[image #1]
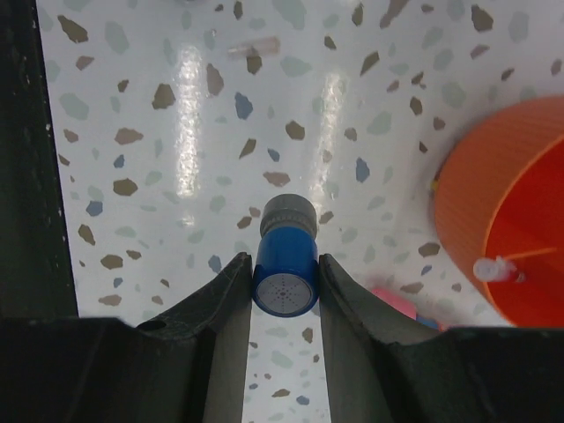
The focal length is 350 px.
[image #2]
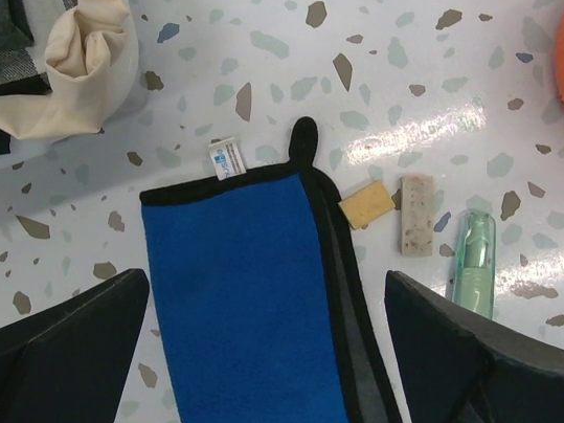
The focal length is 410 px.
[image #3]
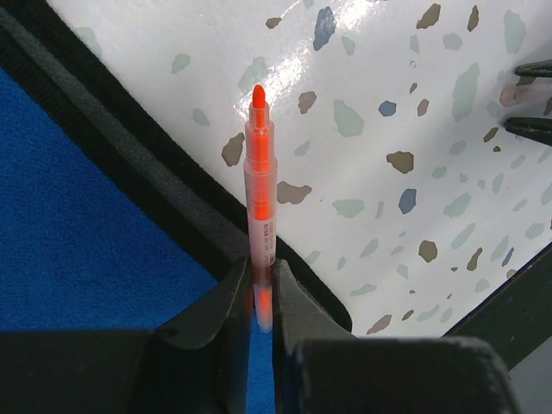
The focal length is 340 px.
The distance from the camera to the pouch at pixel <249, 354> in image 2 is 292 millimeters.
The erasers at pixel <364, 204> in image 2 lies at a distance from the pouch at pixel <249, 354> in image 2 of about 134 millimeters.
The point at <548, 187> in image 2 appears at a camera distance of 271 millimeters.
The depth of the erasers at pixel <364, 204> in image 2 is 274 millimeters.
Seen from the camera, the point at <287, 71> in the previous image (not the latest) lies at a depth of 292 millimeters.
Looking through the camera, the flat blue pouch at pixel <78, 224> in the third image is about 130 millimeters away.
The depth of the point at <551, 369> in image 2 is 63 millimeters.
